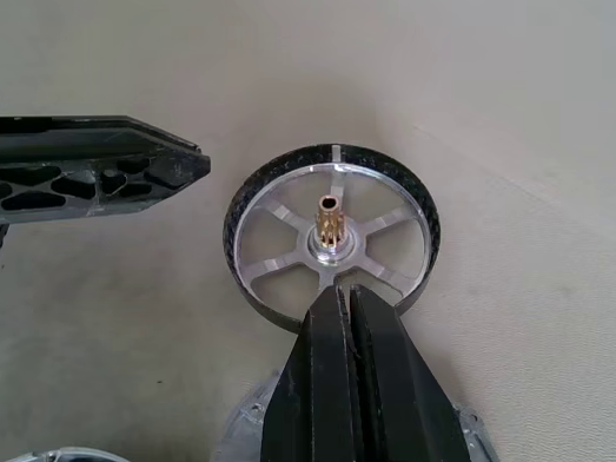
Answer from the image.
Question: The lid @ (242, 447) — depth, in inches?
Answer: Maybe 5.3 inches.

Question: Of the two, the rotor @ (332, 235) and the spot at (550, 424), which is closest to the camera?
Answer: Should be the spot at (550, 424).

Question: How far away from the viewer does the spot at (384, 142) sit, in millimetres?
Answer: The camera is 232 millimetres from the spot at (384, 142).

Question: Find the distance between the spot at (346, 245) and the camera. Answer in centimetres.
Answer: Estimated at 19.6 centimetres.

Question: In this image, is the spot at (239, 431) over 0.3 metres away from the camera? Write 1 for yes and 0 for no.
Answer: 0

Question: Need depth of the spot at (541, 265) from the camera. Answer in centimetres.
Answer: Depth: 18.6 centimetres.

